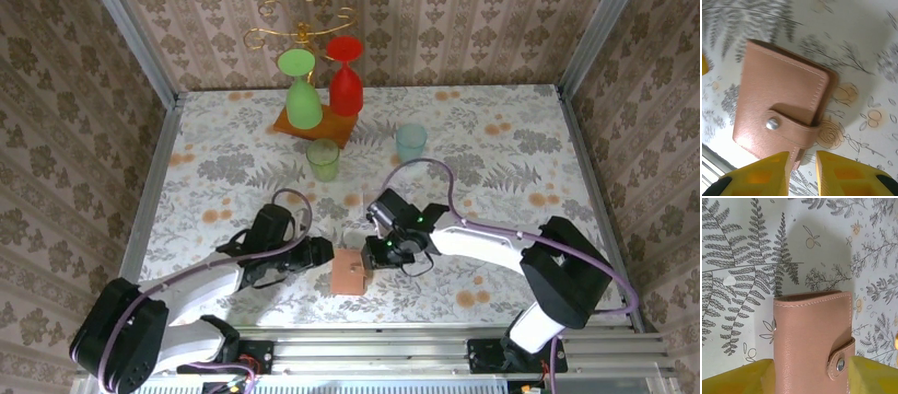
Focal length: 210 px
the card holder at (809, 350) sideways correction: 0.1 cm left.
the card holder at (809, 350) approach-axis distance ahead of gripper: 3.3 cm.
